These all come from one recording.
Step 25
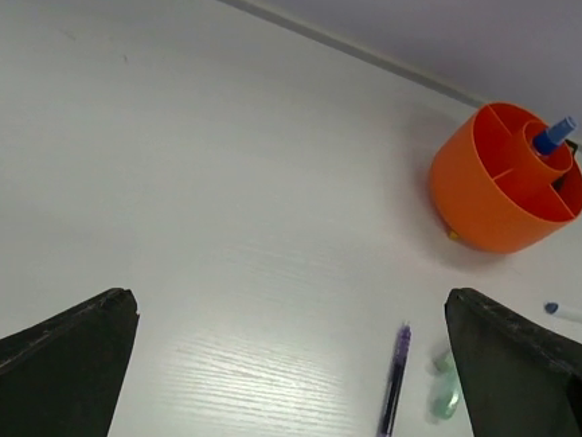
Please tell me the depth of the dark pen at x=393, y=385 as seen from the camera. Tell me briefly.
441 millimetres.
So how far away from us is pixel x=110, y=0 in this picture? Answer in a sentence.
Pixel x=110, y=0 sits about 538 millimetres away.
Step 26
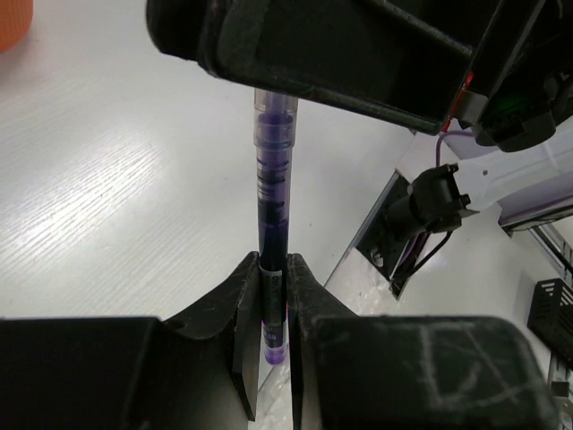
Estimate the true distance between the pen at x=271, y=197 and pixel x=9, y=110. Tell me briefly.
Approximately 384 millimetres.
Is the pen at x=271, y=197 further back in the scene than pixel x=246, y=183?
No.
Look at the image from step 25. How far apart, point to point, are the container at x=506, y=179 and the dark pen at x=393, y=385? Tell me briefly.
Somewhere around 234 millimetres.
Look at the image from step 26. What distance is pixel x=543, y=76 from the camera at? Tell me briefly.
187 millimetres, roughly.
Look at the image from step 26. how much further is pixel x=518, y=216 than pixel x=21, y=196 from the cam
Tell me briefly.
Estimated 425 millimetres.
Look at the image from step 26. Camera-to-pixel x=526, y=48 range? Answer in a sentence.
The camera is 185 millimetres from pixel x=526, y=48.
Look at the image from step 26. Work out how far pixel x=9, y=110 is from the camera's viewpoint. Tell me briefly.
Estimated at 349 millimetres.
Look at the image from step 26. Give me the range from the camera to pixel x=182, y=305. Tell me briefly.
Maybe 374 millimetres.
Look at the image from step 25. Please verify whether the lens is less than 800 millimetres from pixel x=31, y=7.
Yes.
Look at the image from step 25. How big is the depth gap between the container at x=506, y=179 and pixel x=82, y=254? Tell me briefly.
Close to 118 millimetres.
